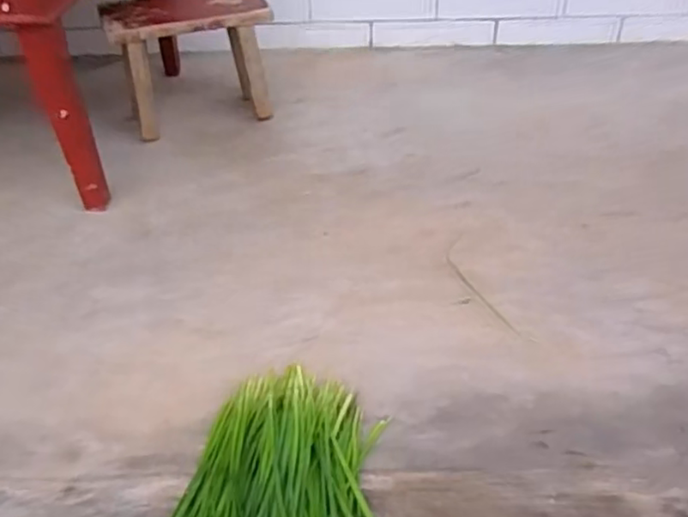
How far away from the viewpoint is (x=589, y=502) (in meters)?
0.567

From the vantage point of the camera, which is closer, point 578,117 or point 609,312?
point 609,312

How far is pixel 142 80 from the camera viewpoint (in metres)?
1.090

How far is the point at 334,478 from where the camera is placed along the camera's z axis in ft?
1.854

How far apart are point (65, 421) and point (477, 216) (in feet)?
1.974

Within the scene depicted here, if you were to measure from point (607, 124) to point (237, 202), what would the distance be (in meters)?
0.694

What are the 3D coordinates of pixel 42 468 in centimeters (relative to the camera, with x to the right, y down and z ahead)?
(-29.4, 20.5, 62.2)

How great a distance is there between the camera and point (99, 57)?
1.524m

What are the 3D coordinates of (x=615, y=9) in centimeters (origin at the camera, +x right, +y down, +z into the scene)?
(62.7, -57.3, 145.8)

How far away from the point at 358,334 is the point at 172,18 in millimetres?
653

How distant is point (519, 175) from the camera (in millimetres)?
1027

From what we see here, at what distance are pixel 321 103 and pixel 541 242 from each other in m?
0.549

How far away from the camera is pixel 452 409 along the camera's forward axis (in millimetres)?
656

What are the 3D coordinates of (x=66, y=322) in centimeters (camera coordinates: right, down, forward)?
(-33.9, 7.8, 77.9)

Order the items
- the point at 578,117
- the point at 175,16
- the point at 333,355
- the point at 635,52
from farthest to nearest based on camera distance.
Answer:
the point at 635,52
the point at 578,117
the point at 175,16
the point at 333,355

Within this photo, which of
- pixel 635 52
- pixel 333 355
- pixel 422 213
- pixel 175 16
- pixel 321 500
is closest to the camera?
pixel 321 500

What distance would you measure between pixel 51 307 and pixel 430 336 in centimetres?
47.4

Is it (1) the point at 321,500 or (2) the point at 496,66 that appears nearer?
(1) the point at 321,500

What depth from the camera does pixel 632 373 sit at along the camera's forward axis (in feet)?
2.290

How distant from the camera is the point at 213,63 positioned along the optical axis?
1464 millimetres

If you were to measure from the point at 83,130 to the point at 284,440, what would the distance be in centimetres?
57.7

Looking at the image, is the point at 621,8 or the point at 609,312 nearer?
the point at 609,312

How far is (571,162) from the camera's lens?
1069 millimetres
